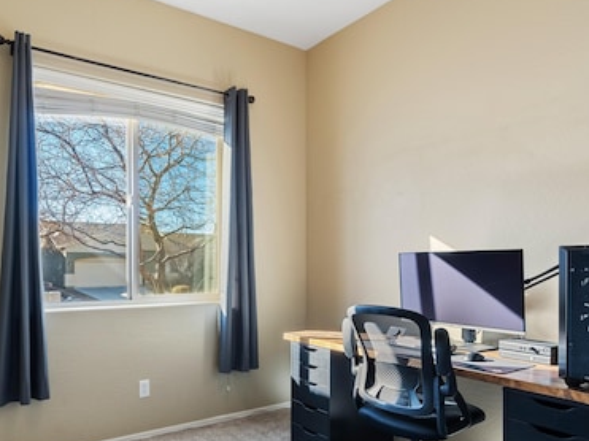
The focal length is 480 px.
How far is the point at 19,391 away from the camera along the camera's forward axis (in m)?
2.38

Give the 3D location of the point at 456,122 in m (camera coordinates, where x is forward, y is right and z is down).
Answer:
(3.00, 0.93, -0.56)

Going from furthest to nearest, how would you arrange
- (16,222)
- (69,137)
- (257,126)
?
(257,126) > (69,137) > (16,222)

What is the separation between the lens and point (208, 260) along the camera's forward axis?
11.5 ft

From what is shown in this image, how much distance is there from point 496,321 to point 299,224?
182 centimetres

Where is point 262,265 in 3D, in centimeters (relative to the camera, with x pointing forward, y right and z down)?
(366, -26, 36)

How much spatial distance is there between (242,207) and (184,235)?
18.1 inches

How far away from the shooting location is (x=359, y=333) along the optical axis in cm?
228

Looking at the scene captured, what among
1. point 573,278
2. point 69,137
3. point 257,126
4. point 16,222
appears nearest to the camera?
point 573,278

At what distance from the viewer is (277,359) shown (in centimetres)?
369

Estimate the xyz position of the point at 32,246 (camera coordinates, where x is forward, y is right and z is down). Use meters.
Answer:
(2.50, -1.46, 0.14)

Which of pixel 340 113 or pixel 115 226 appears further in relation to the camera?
pixel 340 113

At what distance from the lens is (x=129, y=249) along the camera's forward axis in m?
3.09

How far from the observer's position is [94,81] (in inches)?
115

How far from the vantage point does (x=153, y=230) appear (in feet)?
10.5

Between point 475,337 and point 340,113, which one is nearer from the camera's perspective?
point 475,337

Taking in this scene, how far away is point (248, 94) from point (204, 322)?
173cm

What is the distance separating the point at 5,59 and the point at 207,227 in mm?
1631

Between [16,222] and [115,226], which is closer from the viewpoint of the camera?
[16,222]

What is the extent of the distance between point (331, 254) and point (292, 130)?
1051 mm

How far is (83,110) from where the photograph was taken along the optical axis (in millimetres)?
2876

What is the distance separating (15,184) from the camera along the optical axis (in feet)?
8.09

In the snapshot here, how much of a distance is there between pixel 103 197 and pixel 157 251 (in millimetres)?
519
